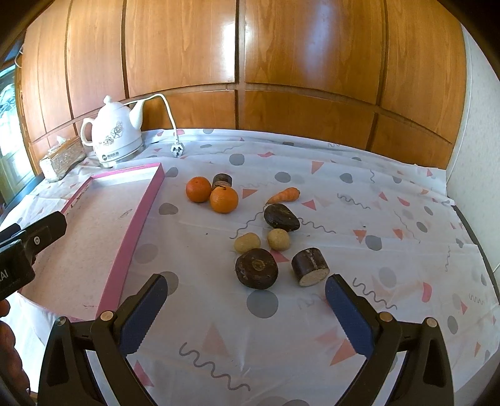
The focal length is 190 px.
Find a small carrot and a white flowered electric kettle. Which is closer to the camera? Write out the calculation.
Small carrot: at (283, 195), depth ≈ 29.5 cm
White flowered electric kettle: at (116, 134), depth ≈ 37.3 cm
Comparison: 29.5 < 37.3
Closer: small carrot
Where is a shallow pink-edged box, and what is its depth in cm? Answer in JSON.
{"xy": [147, 200], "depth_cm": 25.9}
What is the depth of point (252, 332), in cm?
14.9
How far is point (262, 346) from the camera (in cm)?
14.0
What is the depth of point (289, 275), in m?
0.199
